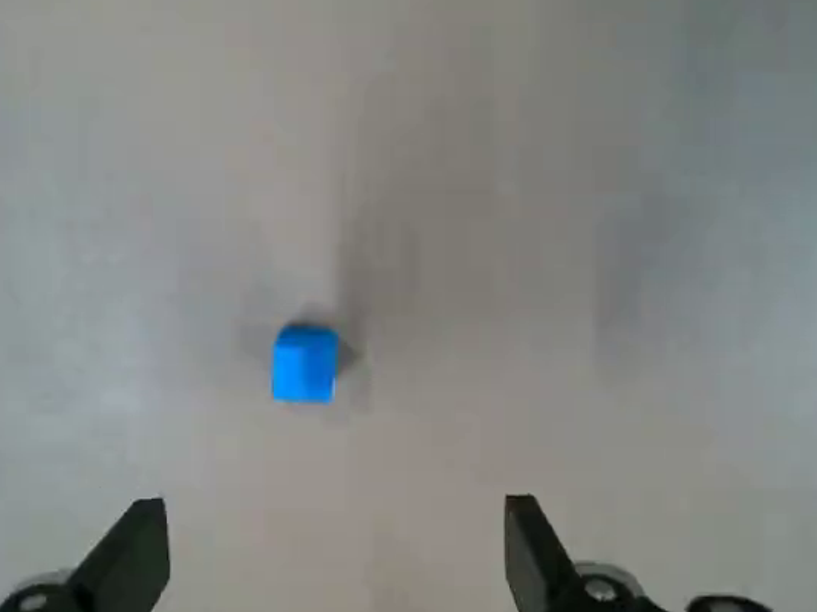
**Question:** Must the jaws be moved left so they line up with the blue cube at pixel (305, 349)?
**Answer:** Yes.

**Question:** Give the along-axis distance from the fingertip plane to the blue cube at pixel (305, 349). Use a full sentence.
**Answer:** The axial distance from the jaws to the blue cube at pixel (305, 349) is 4.0 cm.

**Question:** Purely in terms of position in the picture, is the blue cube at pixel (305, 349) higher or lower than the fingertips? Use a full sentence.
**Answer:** The blue cube at pixel (305, 349) is higher in the picture.

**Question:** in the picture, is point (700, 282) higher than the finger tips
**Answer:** Yes.

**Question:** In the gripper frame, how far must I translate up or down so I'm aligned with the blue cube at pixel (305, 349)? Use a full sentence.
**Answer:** In the gripper's frame, the blue cube at pixel (305, 349)'s up/down displacement from the approach line is 3.3 cm up.

